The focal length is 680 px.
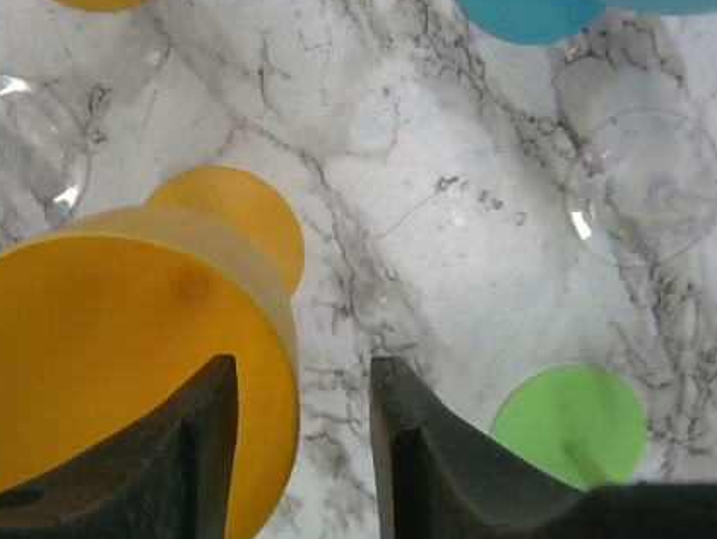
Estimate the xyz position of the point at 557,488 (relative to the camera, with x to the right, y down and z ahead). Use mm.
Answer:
(23, 25, 77)

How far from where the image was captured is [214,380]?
123mm

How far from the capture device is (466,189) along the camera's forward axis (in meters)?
0.29

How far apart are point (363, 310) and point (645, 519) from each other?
0.27 metres

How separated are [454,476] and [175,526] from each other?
1.43 inches

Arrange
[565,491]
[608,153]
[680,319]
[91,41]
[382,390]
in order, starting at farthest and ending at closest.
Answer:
[680,319] → [608,153] → [91,41] → [382,390] → [565,491]

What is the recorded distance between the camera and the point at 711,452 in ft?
1.09

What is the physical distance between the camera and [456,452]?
0.296ft

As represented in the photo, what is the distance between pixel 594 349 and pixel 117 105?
23.7 centimetres

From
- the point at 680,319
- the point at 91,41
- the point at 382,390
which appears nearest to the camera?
the point at 382,390

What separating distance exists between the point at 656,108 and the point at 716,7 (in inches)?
6.26

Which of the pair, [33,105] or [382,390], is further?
[33,105]

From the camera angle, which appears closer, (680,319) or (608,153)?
(608,153)

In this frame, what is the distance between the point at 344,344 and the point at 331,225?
0.182 ft

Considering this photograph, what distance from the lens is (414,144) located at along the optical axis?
0.29 m

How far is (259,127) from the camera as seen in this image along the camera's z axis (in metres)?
0.28

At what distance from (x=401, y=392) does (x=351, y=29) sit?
197 millimetres

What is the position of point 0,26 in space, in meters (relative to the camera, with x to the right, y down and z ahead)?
(-0.144, -0.098, 0.266)

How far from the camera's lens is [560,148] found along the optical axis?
290 millimetres

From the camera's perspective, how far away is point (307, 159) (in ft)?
0.94

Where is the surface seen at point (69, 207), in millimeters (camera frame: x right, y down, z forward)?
(-124, -26, 285)

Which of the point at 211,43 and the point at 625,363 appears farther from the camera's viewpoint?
the point at 625,363

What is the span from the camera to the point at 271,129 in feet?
0.93
